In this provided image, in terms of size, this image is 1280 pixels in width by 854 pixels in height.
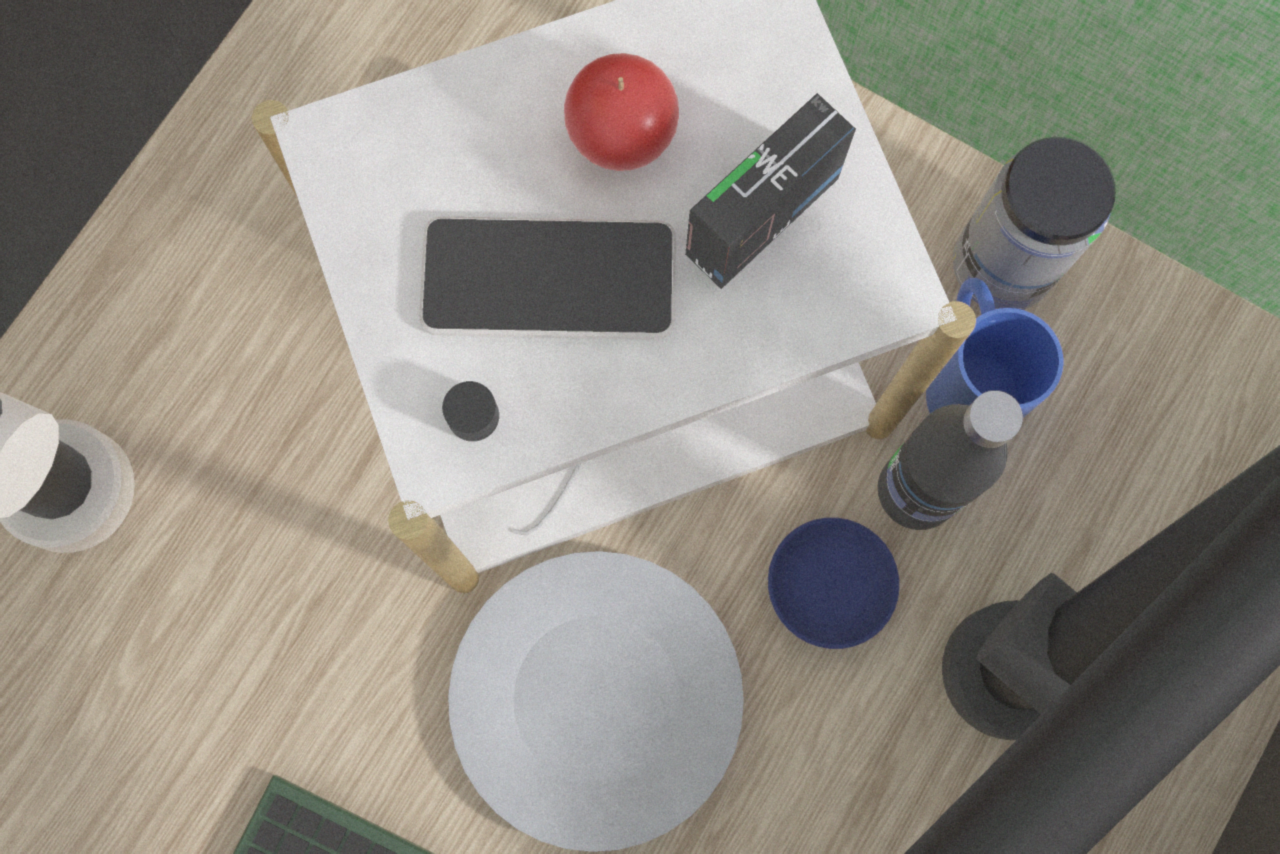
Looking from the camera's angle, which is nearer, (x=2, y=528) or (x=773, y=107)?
(x=773, y=107)

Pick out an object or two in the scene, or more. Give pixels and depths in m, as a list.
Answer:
- cylinder (470, 411): 0.766 m
- jar (1036, 221): 0.930 m

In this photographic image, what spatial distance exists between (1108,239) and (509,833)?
622mm

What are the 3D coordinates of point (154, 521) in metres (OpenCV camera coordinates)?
(-0.351, 0.068, 1.039)

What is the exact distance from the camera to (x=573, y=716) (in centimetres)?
100.5

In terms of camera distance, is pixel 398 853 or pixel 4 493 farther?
pixel 398 853

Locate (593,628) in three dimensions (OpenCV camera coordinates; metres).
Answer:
(-0.033, 0.143, 1.018)

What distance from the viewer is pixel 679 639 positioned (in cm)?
101.2

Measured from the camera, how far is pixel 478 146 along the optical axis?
82.3 centimetres

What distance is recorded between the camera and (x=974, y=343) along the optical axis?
103.3 centimetres

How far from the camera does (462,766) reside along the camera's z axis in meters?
1.001

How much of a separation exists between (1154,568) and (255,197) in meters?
0.705

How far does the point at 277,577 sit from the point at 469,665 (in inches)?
6.12

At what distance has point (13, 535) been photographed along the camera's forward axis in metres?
1.005

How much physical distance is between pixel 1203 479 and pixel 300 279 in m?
0.684

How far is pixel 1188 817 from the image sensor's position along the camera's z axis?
99.5 centimetres

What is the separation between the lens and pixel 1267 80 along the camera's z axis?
4.164 ft

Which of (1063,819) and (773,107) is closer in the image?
(1063,819)
